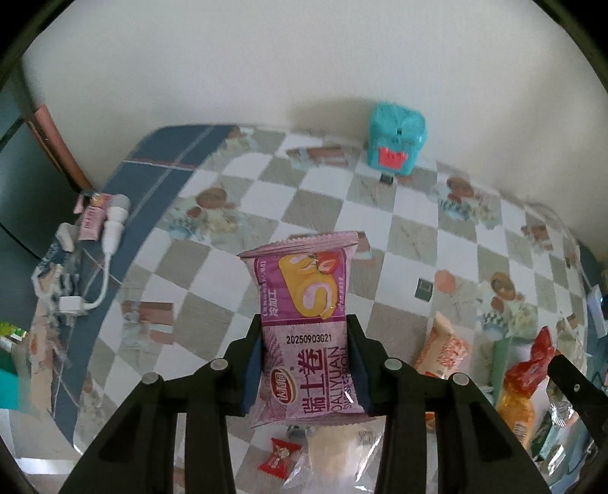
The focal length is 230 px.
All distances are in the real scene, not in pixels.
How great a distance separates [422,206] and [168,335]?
36.5 centimetres

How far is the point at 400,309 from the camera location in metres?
0.228

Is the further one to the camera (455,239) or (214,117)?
(214,117)

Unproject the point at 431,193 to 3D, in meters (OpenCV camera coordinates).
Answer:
(0.194, -0.103, 0.304)

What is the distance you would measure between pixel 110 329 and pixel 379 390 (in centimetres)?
32.9

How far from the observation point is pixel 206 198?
0.314 meters

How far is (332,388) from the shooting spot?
95 mm

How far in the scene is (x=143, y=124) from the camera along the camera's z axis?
45.8 cm

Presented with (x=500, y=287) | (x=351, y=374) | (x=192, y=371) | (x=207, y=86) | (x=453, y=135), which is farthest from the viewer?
(x=207, y=86)

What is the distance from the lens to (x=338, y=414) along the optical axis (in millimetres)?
93

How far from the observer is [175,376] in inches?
7.98

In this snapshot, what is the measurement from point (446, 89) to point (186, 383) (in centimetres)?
41.8

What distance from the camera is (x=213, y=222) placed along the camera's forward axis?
11.53 inches

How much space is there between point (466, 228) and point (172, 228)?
0.419 meters

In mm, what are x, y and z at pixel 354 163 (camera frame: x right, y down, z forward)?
(80, -152, 335)

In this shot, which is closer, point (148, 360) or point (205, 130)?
point (148, 360)

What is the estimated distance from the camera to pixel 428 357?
0.586ft

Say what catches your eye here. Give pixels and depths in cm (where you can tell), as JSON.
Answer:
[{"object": "small red candy", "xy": [279, 456], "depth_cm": 15.4}, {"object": "checkered tablecloth", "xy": [304, 205], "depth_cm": 29.7}, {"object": "clear-wrapped snack", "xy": [338, 456]}, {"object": "teal toy cube", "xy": [395, 143], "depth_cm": 26.5}, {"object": "purple Swiss roll packet", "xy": [304, 331], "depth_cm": 10.0}]
